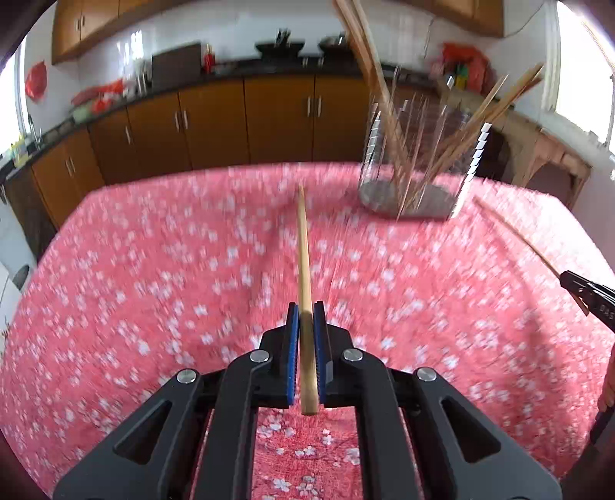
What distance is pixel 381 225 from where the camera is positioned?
9.83 inches

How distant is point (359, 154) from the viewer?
136.9 cm

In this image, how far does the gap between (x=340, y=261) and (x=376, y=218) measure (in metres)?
0.082

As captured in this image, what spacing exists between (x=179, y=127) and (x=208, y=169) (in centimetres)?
33.3

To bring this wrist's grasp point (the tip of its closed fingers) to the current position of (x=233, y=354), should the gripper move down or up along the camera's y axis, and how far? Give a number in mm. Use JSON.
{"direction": "down", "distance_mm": 36}

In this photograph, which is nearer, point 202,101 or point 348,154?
point 202,101

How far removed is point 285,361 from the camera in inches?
3.03

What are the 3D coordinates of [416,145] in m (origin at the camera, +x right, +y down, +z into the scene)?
(0.110, -0.104, 0.203)

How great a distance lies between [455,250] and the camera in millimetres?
225

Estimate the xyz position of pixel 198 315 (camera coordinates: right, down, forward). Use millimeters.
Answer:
(-84, 50, 165)

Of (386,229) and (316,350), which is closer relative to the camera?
(316,350)

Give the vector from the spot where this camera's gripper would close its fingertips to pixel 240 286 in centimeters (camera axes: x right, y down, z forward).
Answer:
(-5.4, -0.5, 5.7)

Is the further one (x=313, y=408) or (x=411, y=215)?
(x=411, y=215)

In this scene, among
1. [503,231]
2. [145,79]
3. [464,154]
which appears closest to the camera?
[464,154]

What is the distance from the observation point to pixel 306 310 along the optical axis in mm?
124

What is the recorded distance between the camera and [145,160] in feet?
3.882

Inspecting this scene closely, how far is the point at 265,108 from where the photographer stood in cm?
110.7

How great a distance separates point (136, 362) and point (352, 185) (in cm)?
31.1

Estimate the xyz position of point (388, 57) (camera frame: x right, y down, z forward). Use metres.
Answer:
(0.634, -1.491, 1.300)

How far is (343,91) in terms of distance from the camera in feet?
3.524

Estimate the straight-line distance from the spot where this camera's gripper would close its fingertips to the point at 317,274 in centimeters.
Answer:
7.0

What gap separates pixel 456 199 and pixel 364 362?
0.267 m

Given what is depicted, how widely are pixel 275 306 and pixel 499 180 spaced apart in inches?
59.43

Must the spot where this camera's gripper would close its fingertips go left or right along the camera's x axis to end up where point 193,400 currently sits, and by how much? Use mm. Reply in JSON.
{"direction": "left", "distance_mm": 34}

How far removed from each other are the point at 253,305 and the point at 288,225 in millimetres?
98

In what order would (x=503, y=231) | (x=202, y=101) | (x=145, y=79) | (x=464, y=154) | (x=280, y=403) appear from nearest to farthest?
1. (x=280, y=403)
2. (x=464, y=154)
3. (x=503, y=231)
4. (x=202, y=101)
5. (x=145, y=79)

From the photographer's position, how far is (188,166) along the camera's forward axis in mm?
1283
